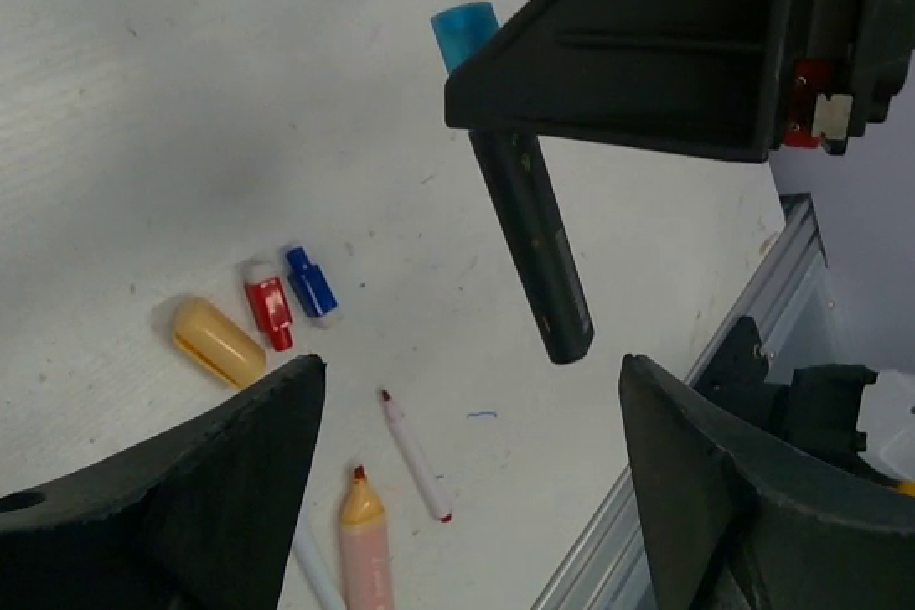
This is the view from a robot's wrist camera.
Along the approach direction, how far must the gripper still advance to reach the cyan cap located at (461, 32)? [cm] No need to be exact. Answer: 8 cm.
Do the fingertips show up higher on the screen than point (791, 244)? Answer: No.
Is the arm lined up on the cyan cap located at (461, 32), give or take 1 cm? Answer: No.
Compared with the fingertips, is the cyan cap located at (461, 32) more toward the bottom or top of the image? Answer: Top.
